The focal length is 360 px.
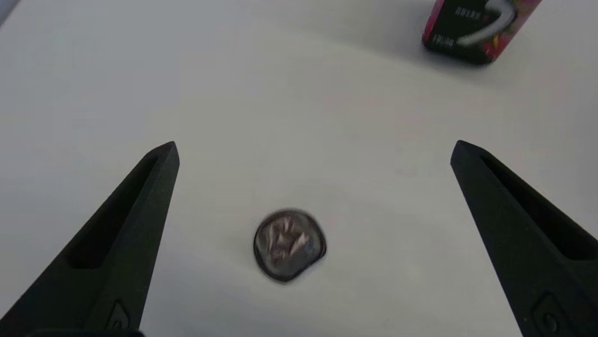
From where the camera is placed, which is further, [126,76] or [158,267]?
[126,76]

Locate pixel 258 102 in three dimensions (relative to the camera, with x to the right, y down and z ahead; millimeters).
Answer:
(-23, -38, 209)

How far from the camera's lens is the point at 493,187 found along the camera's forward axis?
97mm

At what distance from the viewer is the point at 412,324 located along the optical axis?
166mm

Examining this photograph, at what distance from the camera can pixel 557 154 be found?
0.627ft

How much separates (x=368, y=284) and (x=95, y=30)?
228mm

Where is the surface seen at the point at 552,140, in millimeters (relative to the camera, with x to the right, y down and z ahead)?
(135, -15, 194)

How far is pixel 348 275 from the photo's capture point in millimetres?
175

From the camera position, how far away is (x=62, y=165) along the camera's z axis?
20.0cm

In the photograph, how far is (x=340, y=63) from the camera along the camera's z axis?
0.708 ft

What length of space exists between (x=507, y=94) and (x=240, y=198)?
159mm

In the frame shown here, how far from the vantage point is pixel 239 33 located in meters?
0.226

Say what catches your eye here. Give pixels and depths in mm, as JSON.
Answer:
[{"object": "table", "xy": [287, 102], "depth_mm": 208}, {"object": "coffee capsule", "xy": [290, 245], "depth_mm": 153}]

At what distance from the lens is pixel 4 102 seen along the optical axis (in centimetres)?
21.6

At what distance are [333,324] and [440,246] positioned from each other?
0.064 metres

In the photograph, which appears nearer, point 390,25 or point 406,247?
point 406,247

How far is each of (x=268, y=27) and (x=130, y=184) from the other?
164 millimetres

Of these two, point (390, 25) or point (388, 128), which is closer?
point (388, 128)
